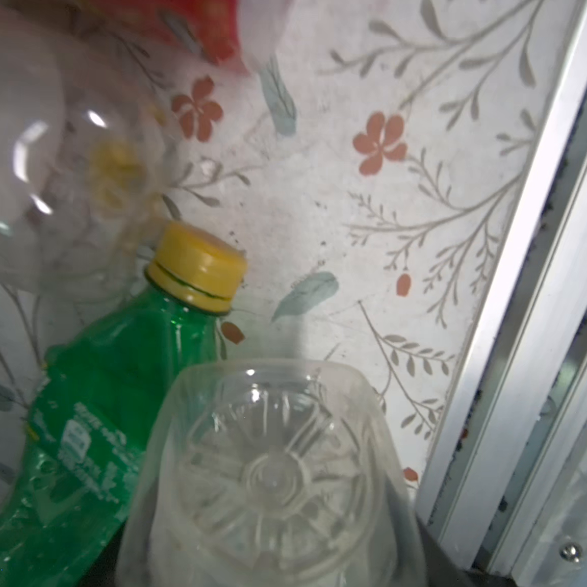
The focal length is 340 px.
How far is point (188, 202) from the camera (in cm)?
12.7
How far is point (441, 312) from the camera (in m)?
0.136
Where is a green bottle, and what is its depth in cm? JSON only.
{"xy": [113, 371], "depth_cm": 11.4}
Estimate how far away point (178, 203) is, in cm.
12.8
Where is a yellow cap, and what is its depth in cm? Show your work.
Location: (199, 269)
Opposite edges: (157, 248), (238, 287)
Size in pixels = √((238 - 157)² + (287 - 248)²) = 90 px
Actual size ≈ 2.7 cm
Distance = focal length × actual size / size in pixels = 340 × 2.7 / 90 = 10.2 cm
